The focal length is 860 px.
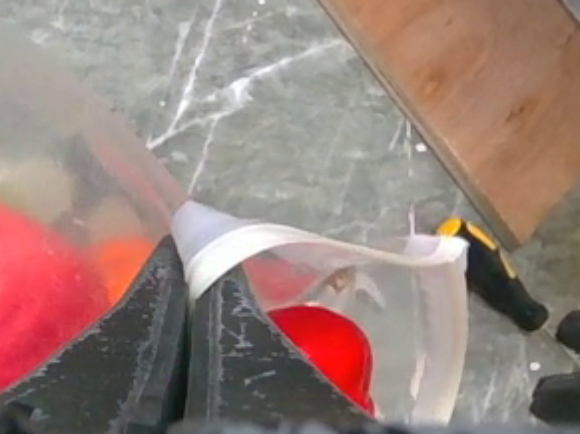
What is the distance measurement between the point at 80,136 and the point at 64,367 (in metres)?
0.334

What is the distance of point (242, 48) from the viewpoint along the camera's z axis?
0.469m

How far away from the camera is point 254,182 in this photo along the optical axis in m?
0.450

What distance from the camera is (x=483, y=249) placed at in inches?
19.11

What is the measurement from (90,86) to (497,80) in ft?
0.866

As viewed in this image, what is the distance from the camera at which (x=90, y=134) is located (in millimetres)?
411

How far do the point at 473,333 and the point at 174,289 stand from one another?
15.90 inches

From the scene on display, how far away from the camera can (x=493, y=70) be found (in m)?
0.547

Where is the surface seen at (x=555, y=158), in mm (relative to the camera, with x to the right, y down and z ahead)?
(167, -38, 555)

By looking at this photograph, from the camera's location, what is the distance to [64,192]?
39.7 centimetres

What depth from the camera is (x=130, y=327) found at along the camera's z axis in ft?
0.326

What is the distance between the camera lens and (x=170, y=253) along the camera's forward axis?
132 mm

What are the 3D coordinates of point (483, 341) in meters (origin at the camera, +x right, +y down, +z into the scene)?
(0.108, 0.069, 0.500)

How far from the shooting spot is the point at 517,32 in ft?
1.867

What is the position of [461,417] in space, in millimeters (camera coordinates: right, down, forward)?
(91, 106, 474)
